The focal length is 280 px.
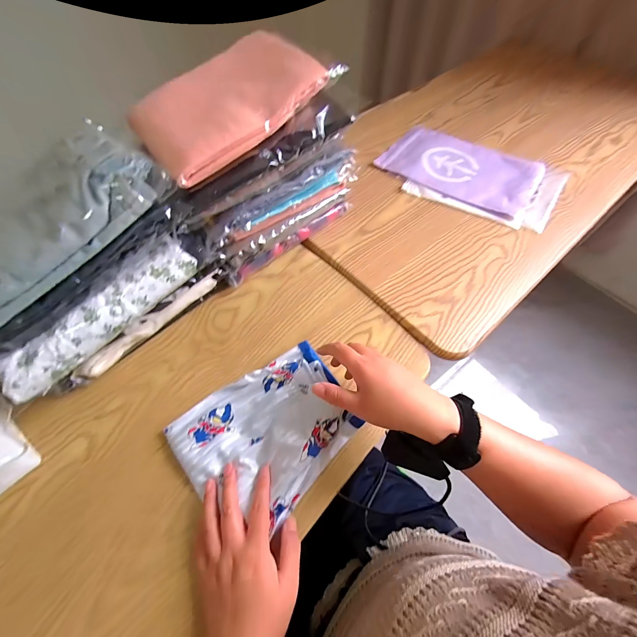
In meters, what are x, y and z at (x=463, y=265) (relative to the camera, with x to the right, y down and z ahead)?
(0.249, -0.091, 0.485)

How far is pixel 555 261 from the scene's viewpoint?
48.7cm

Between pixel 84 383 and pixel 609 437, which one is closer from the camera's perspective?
pixel 84 383

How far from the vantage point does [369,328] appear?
17.09 inches

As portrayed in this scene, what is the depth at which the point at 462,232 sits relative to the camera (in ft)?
1.704

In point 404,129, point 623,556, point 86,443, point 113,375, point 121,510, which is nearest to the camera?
point 623,556

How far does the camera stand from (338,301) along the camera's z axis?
462 millimetres

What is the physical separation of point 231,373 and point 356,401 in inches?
7.83

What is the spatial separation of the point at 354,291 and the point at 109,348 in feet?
1.194

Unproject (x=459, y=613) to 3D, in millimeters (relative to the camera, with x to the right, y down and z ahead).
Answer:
(89, 187, 179)

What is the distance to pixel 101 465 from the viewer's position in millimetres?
343

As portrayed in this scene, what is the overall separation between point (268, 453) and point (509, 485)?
0.249 meters

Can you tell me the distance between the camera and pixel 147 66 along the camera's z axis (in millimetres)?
1047

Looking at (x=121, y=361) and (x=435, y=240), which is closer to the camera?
(x=121, y=361)

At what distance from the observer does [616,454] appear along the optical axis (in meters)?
1.114

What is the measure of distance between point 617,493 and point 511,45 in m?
1.443

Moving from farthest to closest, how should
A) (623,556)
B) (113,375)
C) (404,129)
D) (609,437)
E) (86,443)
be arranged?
(609,437)
(404,129)
(113,375)
(86,443)
(623,556)

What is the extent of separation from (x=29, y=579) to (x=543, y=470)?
20.55 inches

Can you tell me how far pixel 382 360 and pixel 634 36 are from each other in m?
1.348

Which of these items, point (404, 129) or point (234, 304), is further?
point (404, 129)

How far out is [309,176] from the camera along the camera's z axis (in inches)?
16.53

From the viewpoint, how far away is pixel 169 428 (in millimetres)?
352

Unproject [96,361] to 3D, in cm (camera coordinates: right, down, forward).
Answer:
(-29.8, 5.7, 37.7)
